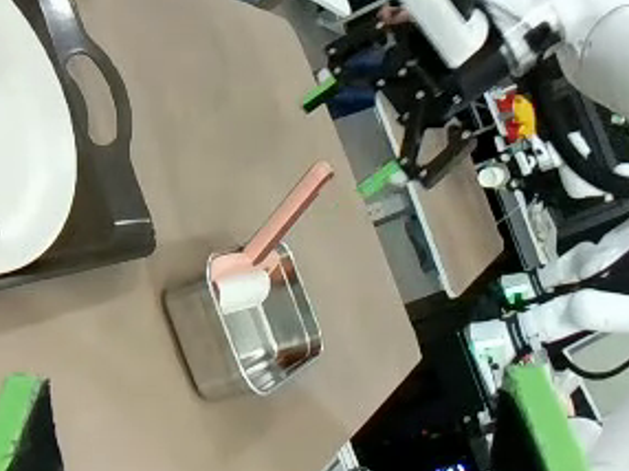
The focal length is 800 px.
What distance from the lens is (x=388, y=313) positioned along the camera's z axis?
3.861 ft

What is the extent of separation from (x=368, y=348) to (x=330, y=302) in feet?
0.333

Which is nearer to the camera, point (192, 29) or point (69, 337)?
point (69, 337)

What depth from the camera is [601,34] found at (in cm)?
62.5

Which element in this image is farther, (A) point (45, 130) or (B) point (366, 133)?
(B) point (366, 133)

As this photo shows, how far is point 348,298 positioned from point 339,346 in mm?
105

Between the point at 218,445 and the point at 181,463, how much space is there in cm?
6.1

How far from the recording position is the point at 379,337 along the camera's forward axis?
110.2 cm

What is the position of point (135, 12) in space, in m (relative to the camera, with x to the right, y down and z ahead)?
(-0.184, -0.229, 0.789)

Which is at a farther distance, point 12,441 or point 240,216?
point 240,216

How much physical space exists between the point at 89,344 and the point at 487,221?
2479 millimetres

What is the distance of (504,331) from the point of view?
7.098 feet

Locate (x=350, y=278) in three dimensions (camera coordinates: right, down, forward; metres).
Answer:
(0.049, 0.058, 1.082)

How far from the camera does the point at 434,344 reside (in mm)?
2167

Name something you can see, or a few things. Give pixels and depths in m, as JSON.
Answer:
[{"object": "pink-handled roller", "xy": [249, 278], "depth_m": 0.711}, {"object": "pan", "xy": [271, 348], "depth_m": 0.795}]

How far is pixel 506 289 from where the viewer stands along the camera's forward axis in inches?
107.62

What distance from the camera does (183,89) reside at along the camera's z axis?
0.832 metres

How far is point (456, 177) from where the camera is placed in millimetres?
2637
